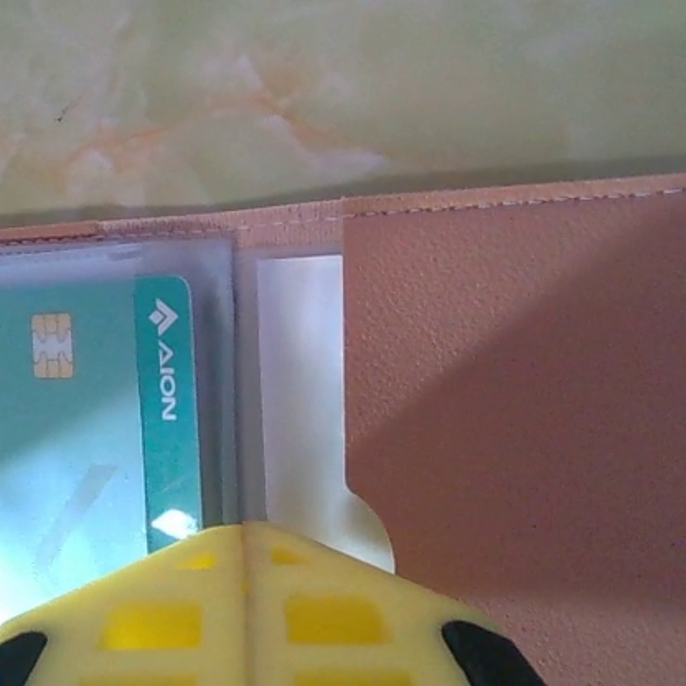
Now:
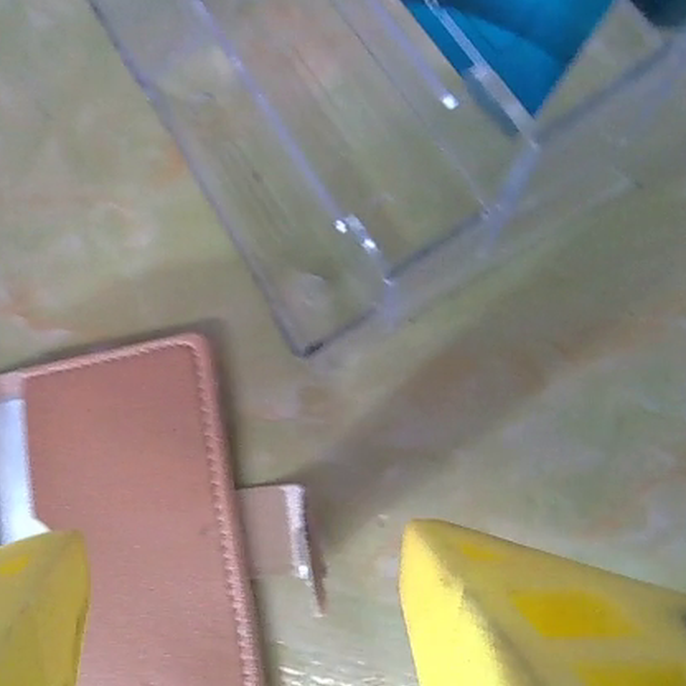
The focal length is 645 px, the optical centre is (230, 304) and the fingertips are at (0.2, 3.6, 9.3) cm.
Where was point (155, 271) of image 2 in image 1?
[622, 53]
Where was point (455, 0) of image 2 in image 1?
out of view
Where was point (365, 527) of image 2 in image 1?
out of view
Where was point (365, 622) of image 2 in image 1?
out of view
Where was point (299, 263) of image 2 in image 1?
out of view
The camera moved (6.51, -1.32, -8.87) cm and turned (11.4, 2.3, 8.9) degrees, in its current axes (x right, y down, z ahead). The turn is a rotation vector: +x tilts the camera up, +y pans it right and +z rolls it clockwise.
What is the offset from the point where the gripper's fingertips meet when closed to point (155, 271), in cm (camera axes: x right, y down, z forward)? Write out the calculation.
Match in image 1: (622, 53)
Lens distortion: small
Corrected for the turn = (622, 53) rotated by (-11.4, -2.3, -8.9) degrees = (535, 145)
Parallax in x = 535 - 155 = 380 px
Pixels from centre = 535 - 230 = 305 px
Depth = (focal length * move right - pixels from centre * move ahead) / parallax = (645 * 6.51 - 305 * (-8.87)) / 380 = (4198.95 - (-2705.35)) / 380 = 6904.3 / 380 = 18.2 cm
Right of the camera = (x - centre x) * depth / focal length = (155 - 230) * 18.2 / 645 = -2.1 cm
Down from the camera = (y - centre y) * depth / focal length = (271 - 304) * 18.2 / 645 = -0.9 cm
From the fingertips = (right, down, depth) - fingertips = (-2.1, -0.9, 18.2) - (0.2, 3.6, 9.3) = (-2.3, -4.5, 8.9) cm
Between the fingers? no
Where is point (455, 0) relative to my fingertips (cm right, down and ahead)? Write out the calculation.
Match in image 1: out of view, so can't triangulate
Estimated depth ≈ 10.4 cm
Right of the camera = (x - centre x) * depth / focal length = (455 - 230) * 10.4 / 645 = 3.6 cm
Down from the camera = (y - centre y) * depth / focal length = (0 - 304) * 10.4 / 645 = -4.9 cm
From the fingertips = (right, down, depth) - fingertips = (3.6, -4.9, 10.4) - (0.2, 3.6, 9.3) = (3.4, -8.5, 1.1) cm
Between the fingers? no
